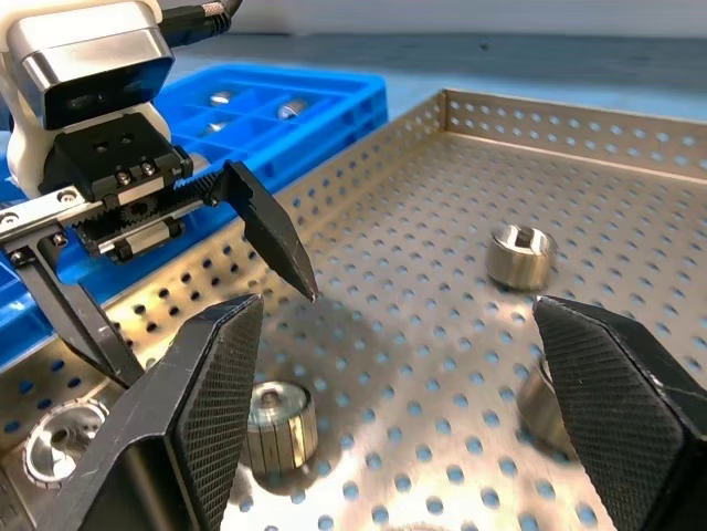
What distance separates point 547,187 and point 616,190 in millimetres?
46

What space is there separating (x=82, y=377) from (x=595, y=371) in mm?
233

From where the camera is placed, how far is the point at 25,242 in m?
0.148

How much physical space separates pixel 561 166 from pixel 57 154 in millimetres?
331

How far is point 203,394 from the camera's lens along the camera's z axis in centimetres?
6.8

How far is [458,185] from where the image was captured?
13.24 inches

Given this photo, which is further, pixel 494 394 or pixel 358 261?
pixel 358 261

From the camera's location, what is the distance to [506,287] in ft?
0.818

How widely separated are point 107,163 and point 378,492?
168 millimetres

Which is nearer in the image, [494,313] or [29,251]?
[29,251]

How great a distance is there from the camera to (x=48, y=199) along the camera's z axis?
15.5 centimetres

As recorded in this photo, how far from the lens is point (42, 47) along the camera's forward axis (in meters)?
0.115

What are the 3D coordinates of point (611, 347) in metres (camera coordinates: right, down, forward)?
(0.045, 0.013, 0.074)

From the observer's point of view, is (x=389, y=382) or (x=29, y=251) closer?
(x=29, y=251)

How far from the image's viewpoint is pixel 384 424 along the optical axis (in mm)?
198

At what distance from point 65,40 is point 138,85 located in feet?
0.086

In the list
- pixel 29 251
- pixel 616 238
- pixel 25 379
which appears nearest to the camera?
pixel 29 251

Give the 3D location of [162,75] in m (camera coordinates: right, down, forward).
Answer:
(-0.062, -0.065, 0.144)

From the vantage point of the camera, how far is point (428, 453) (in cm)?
18.5

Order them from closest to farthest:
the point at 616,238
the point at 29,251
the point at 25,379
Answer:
the point at 29,251
the point at 25,379
the point at 616,238

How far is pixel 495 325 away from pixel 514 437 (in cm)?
6.2

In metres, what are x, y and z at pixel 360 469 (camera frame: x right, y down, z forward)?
(0.006, 0.086, 0.184)

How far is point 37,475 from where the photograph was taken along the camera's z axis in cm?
17.1
